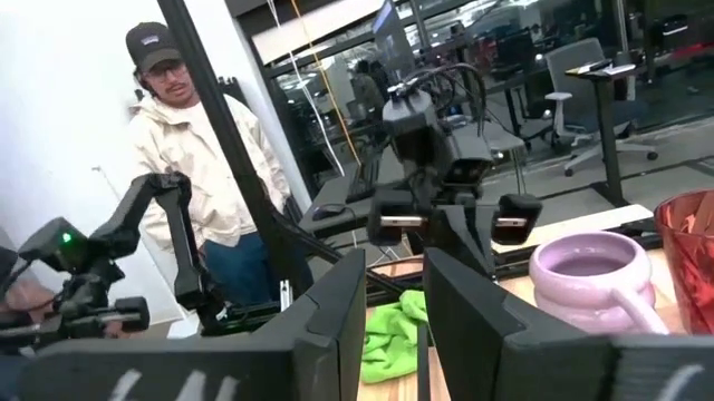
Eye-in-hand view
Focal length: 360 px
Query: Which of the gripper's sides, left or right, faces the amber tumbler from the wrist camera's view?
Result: right
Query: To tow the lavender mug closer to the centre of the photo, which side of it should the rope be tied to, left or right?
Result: left
